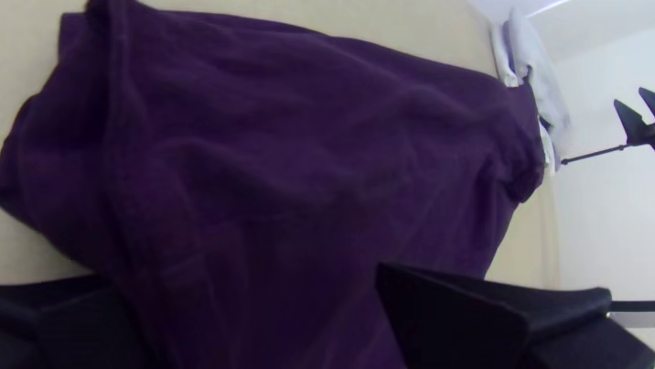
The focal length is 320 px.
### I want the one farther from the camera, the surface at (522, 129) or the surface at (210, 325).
The surface at (522, 129)

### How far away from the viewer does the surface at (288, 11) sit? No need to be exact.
About 16 centimeters

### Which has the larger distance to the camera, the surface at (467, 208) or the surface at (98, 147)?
The surface at (467, 208)

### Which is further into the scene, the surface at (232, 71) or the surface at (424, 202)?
The surface at (424, 202)

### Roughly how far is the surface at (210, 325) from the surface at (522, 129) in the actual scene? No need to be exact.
About 35 centimeters

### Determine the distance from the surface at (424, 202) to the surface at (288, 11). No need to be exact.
About 14 centimeters

